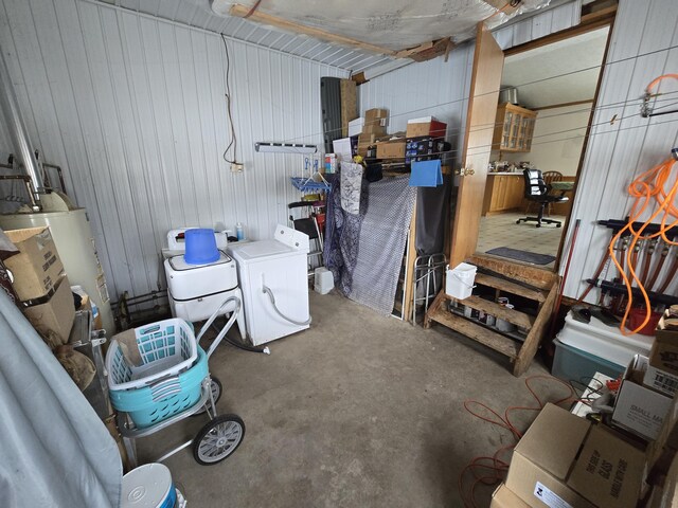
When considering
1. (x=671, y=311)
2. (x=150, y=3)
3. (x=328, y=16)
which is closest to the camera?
(x=671, y=311)

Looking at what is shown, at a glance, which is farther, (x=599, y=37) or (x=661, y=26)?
(x=599, y=37)

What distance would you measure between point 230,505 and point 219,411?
1.95 feet

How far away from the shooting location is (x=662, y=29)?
65.3 inches

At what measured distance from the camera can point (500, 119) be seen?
18.0 ft

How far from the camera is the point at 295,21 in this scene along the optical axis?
191 centimetres

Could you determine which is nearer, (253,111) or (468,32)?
(468,32)

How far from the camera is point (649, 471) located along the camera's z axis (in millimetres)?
817

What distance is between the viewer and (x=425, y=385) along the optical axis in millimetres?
2010

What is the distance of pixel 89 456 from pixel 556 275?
9.56 ft

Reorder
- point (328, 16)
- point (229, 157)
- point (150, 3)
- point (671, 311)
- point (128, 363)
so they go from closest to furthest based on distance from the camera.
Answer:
point (671, 311) < point (128, 363) < point (328, 16) < point (150, 3) < point (229, 157)

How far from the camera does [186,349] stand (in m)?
1.57

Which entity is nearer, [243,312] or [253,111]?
[243,312]

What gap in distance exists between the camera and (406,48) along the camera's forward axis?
249cm

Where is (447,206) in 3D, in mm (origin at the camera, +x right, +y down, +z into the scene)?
(1094, -475, 2787)

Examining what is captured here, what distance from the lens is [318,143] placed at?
370 cm

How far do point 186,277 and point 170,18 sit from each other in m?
2.31

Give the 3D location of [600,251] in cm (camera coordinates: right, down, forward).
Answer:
(192, -2, 204)

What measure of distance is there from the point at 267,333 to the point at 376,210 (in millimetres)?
1628

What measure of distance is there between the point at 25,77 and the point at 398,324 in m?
3.59

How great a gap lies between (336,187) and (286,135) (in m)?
0.89

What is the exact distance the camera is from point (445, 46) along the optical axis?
2488mm

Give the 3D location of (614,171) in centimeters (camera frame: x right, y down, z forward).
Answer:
(191, -57, 192)
